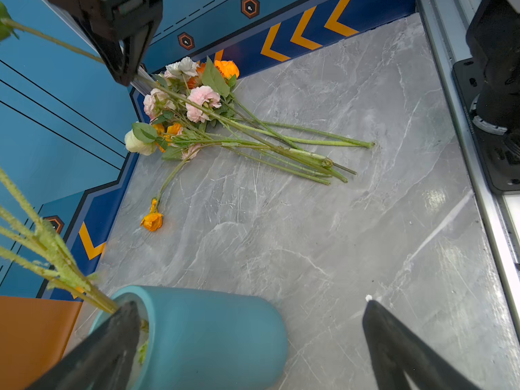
### Tell me the sideways distance I'd have to cover to line up with the blue vase at pixel (217, 337). [cm] Use a full sentence.
The lateral shift required before the jaws line up with the blue vase at pixel (217, 337) is 2.6 centimetres left.

### My hand camera: how far up or down to the blue vase at pixel (217, 337) from my aim, in cm? Use a full sentence.
The up/down offset of the blue vase at pixel (217, 337) from the tool axis, in the end effector's frame, is 10.1 centimetres down.

### Distance the end effector must still advance to draw even with the blue vase at pixel (217, 337), in cm? Use a full sentence.
Ignoring sideways offset, the blue vase at pixel (217, 337) is ahead of the fingertips along the tool axis by 5.4 centimetres.

